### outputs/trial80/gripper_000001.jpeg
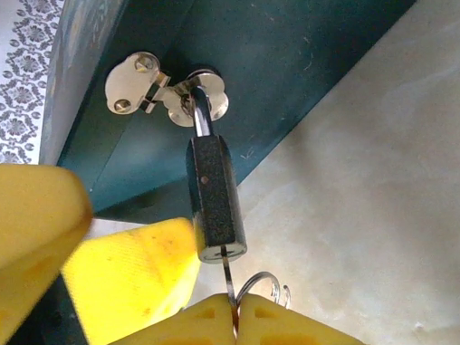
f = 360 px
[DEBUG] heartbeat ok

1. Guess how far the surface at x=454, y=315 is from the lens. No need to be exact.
81 mm
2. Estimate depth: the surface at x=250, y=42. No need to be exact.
96 mm
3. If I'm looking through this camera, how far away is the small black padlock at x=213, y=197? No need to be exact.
85 mm
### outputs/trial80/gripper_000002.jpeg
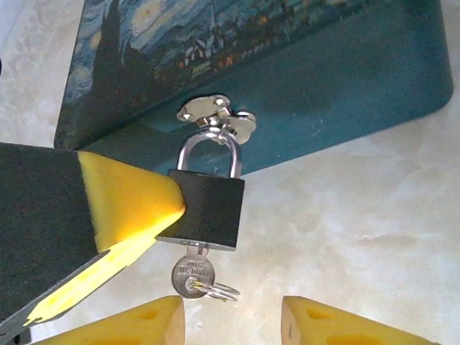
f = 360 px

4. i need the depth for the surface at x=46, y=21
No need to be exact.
499 mm
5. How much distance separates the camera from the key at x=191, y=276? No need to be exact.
132 mm
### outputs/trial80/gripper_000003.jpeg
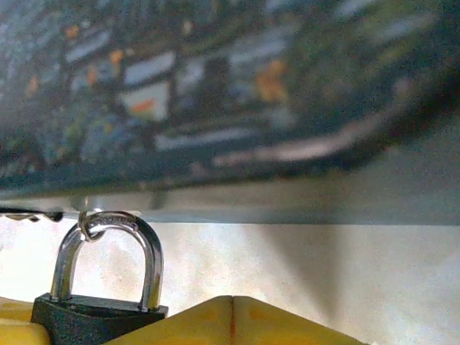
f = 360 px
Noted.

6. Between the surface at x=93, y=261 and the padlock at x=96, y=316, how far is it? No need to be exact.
87 mm
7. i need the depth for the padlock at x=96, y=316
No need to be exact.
81 mm
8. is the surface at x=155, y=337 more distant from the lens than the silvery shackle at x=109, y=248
no
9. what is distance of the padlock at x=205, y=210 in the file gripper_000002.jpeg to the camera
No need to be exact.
136 mm
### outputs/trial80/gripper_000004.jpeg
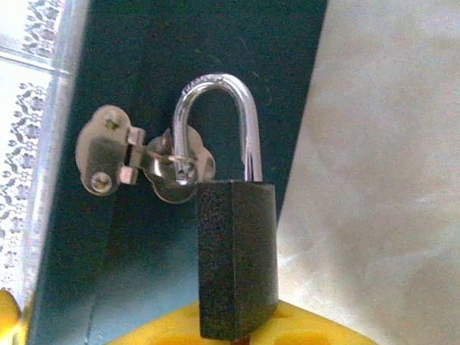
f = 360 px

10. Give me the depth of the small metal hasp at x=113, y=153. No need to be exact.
88 mm
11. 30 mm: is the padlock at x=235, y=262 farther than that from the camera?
yes
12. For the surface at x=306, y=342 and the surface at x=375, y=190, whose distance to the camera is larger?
the surface at x=375, y=190
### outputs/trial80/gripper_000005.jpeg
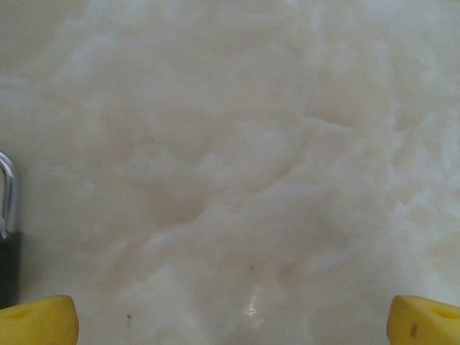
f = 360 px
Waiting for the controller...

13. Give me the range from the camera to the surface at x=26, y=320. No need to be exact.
75 mm
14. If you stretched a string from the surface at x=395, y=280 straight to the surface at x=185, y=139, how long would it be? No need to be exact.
113 mm
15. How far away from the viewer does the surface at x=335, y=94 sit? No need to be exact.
160 mm
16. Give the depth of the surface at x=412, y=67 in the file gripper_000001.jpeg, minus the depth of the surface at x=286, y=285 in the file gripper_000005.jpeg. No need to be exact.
-48 mm
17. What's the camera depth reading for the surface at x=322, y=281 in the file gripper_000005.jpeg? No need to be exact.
152 mm
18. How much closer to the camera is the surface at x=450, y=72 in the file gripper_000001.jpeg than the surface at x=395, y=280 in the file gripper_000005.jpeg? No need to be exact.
66 mm
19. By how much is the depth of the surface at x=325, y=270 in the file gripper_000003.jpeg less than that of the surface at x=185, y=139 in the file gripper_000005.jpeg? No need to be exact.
53 mm
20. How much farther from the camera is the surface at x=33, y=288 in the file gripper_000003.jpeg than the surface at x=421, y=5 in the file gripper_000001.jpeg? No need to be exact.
91 mm
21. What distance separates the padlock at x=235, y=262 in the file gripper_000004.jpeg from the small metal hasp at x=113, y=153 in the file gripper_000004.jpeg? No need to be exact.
43 mm
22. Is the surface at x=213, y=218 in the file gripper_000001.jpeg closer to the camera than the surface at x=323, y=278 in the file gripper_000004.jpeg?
yes
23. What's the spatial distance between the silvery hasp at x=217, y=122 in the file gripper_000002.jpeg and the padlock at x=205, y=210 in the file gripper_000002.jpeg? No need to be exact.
36 mm
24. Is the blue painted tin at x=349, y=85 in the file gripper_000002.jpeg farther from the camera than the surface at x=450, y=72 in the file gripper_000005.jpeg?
no
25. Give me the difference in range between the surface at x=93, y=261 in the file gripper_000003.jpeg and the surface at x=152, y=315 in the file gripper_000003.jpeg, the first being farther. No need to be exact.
76 mm
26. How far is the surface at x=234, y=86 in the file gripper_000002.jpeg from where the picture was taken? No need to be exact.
128 mm
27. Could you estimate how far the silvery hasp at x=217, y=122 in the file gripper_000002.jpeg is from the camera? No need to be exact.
144 mm
